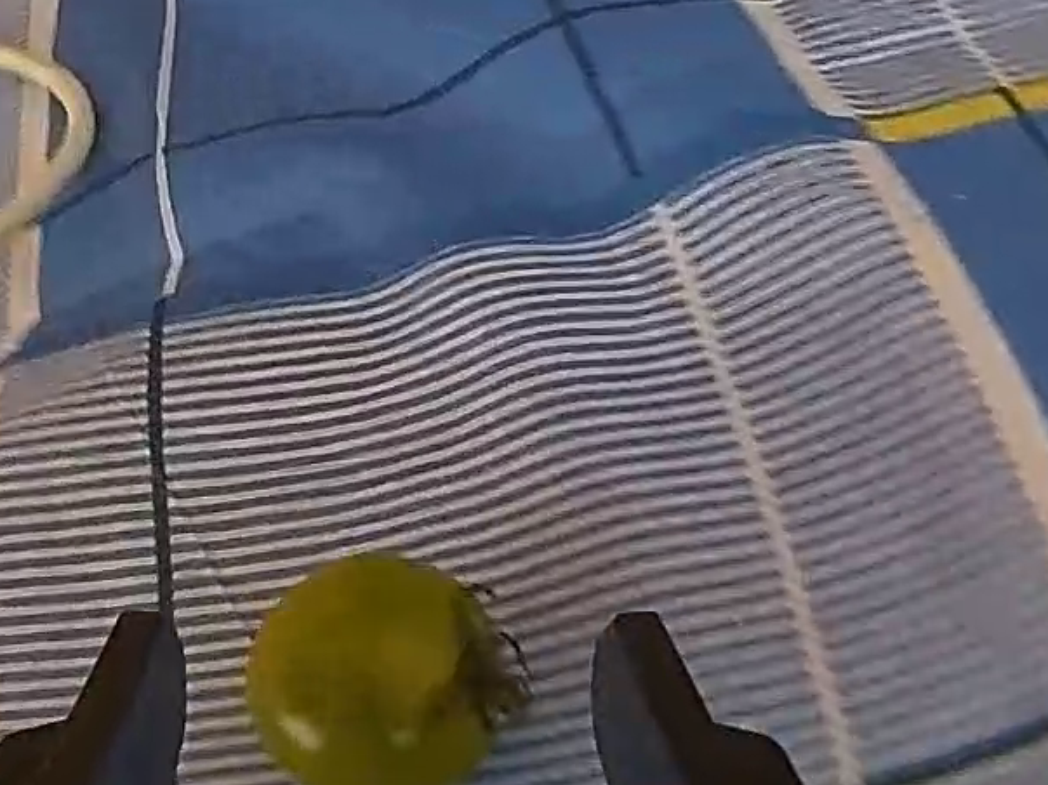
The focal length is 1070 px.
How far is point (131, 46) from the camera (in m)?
0.262
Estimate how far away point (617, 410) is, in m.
0.163
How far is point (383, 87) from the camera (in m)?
0.223
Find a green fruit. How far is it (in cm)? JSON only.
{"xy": [376, 678], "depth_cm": 12.4}
